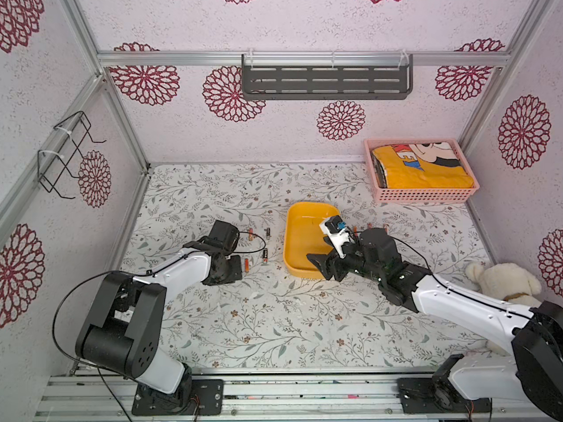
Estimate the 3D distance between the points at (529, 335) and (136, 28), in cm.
107.7
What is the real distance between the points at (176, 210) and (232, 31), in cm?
58.6
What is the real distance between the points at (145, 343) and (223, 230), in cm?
33.1
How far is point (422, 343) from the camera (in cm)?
83.6
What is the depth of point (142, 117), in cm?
112.4
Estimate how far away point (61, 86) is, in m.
0.832
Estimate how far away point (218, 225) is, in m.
0.766
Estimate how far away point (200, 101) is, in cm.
108.1
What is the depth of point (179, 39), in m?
0.920
